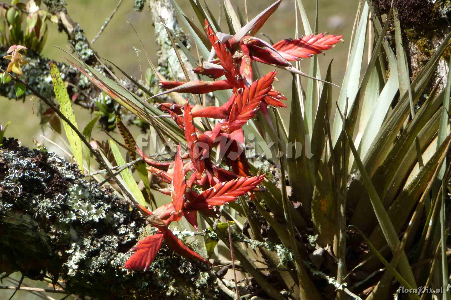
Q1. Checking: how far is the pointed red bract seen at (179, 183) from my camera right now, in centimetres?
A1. Maybe 57.6 centimetres.

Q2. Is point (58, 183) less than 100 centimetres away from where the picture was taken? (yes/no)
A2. Yes.

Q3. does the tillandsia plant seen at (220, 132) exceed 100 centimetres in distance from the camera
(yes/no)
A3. No.

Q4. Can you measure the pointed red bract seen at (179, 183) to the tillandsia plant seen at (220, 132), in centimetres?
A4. Somewhere around 7.8 centimetres.

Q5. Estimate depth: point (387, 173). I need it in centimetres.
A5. About 74.1 centimetres from the camera.

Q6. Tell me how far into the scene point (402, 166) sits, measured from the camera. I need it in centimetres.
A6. It's about 74.7 centimetres away.

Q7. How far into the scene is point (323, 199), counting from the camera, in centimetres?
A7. Looks like 73.0 centimetres.

